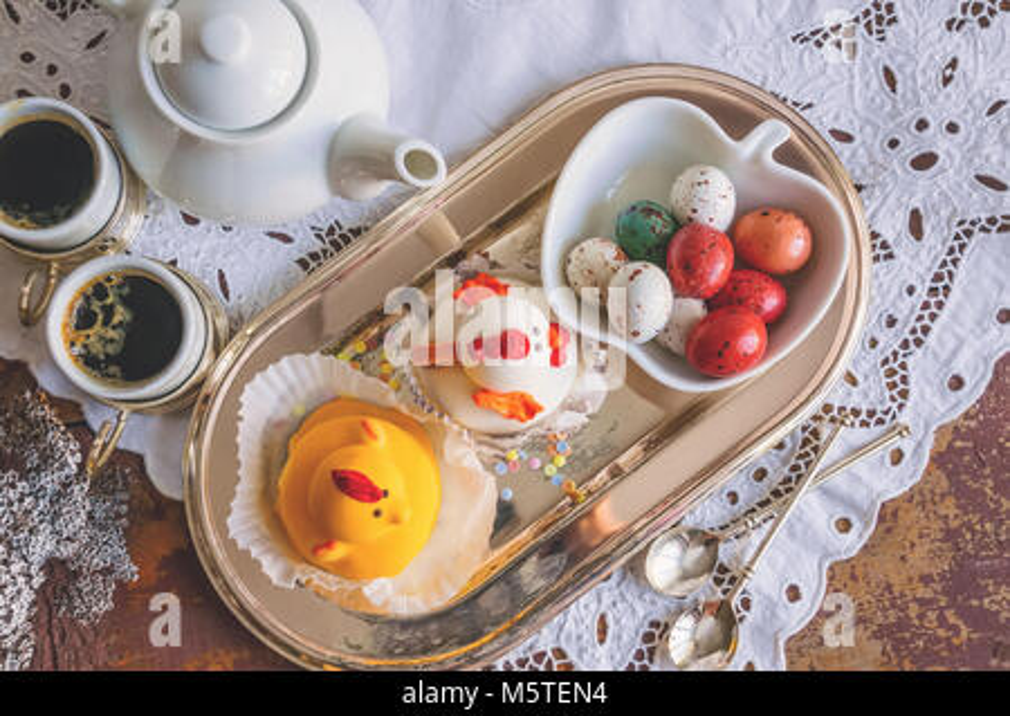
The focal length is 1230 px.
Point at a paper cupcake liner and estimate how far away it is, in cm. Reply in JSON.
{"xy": [270, 456], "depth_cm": 50.5}
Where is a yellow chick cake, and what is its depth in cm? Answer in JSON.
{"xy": [360, 490], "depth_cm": 45.2}
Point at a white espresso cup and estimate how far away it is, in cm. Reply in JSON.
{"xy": [173, 364], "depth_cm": 47.4}
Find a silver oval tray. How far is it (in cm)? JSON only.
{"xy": [636, 416], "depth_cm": 51.0}
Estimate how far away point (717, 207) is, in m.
0.47
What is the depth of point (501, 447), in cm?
50.7
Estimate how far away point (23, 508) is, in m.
0.51
